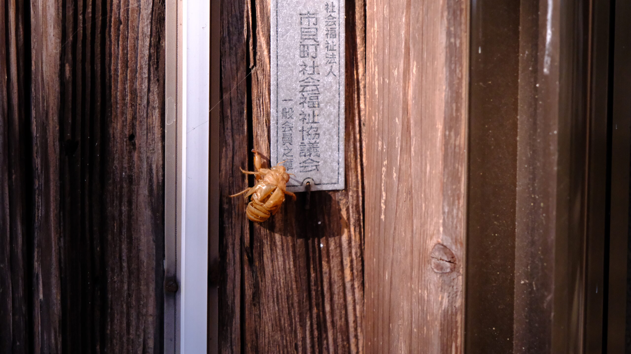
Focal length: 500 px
1. What distance is the spot at (x=299, y=235) from the camera at in cm? No need to be exact. Tell me briefly.
The spot at (x=299, y=235) is at a depth of 25 centimeters.
2. The spot at (x=623, y=266) — depth in cm? No need to be exact. Use a full sentence.
From the lens, the spot at (x=623, y=266) is about 19 centimeters away.
3. Length of the straight line joining the spot at (x=206, y=155) and the cicada nymph shell at (x=266, y=190) in cm? No need to be exact. Use a full sentence.
The distance of the spot at (x=206, y=155) from the cicada nymph shell at (x=266, y=190) is about 3 centimeters.
4. the cicada nymph shell at (x=266, y=190) further than 10 centimeters from cam
Return a boolean.
True
5. what is distance of the spot at (x=70, y=3) to the camera
Answer in cm. No need to be exact. Use a full sentence.
In this image, the depth of the spot at (x=70, y=3) is roughly 23 centimeters.
6. Length of the straight line joining the spot at (x=623, y=266) and the spot at (x=299, y=235) in cm? No need to be exact. Use a full sentence.
The 3D distance between the spot at (x=623, y=266) and the spot at (x=299, y=235) comes to 14 centimeters.
